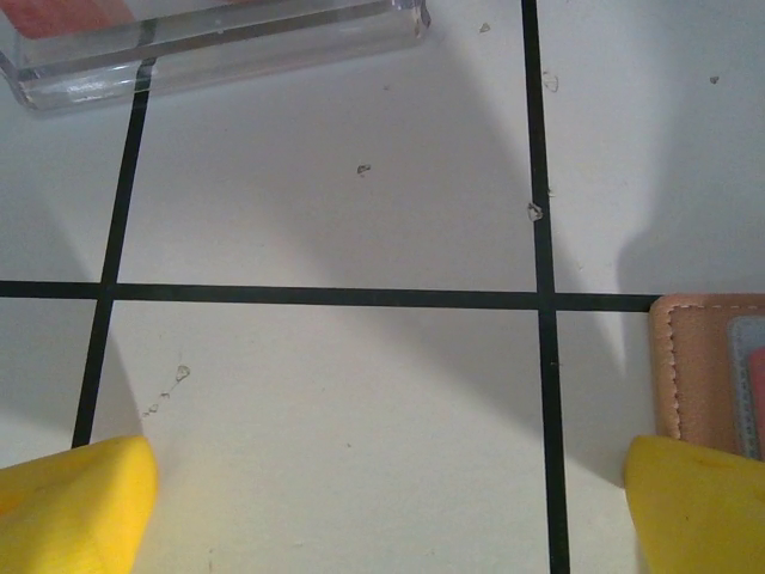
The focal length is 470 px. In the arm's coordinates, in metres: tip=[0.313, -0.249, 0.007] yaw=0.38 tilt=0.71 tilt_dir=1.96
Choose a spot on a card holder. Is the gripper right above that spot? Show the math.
Card holder: at (711, 365)
Spot straight below the gripper: (387, 460)
Gap right in the image ≈ 0.067 m
Gap up in the image ≈ 0.019 m
Image right, in the arm's axes = (cos(yaw), sin(yaw)) = (cos(0.38), sin(0.38)) = (0.929, 0.371)
Image up, in the arm's axes = (-sin(yaw), cos(yaw)) = (-0.371, 0.929)
Move = gap right × image right + gap up × image up = 0.067 × (0.929, 0.371) + 0.019 × (-0.371, 0.929) = (0.055, 0.043) m
Goal = tip + move = (0.313, -0.249) + (0.055, 0.043) = (0.368, -0.206) m
Distance to move = √(0.055² + 0.043²) = 0.070 m
Lined up (within 0.02 m)? 0.070 ≥ 0.02, so no
